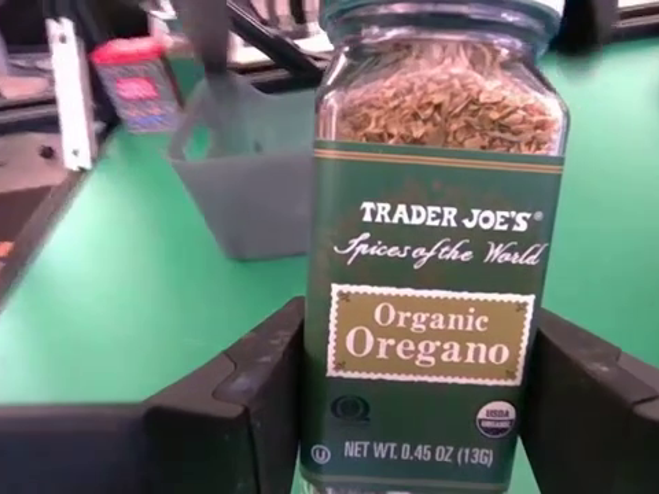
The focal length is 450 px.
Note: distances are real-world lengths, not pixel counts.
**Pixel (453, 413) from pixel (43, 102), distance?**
roughly 61.5 cm

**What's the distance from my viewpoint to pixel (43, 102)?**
roughly 53.6 cm

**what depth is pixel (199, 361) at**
roughly 24.9 cm

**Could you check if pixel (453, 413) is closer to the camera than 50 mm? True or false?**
false

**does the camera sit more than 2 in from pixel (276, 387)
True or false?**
true

